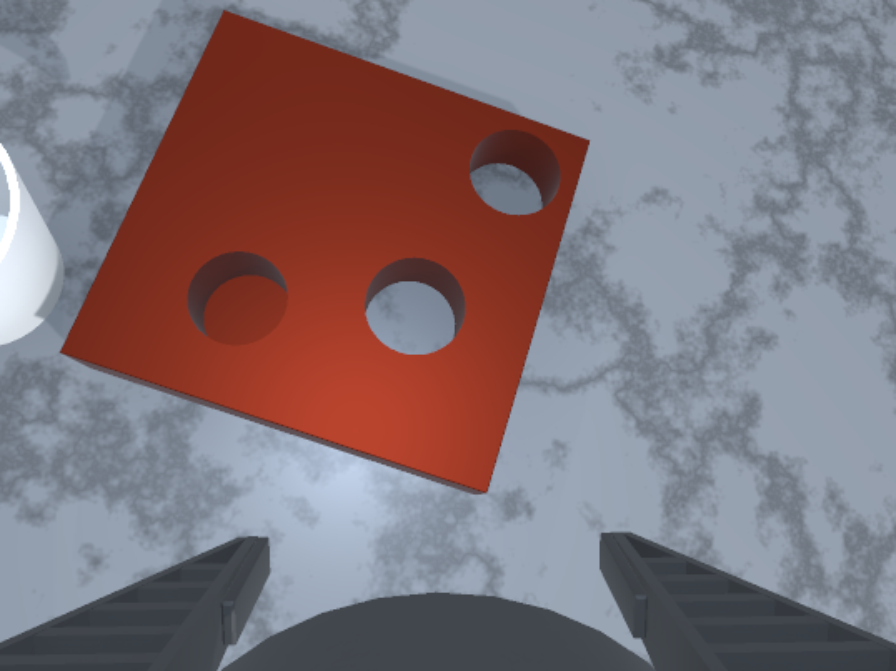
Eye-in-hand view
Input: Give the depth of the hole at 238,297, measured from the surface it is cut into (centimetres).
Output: 3.3
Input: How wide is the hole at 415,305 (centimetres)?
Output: 4.3
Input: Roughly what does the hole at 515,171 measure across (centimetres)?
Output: 4.2
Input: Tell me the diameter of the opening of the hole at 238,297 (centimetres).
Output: 4.1
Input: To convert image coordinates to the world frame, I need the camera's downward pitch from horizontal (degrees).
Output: 75
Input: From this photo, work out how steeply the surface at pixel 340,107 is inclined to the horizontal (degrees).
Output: 0
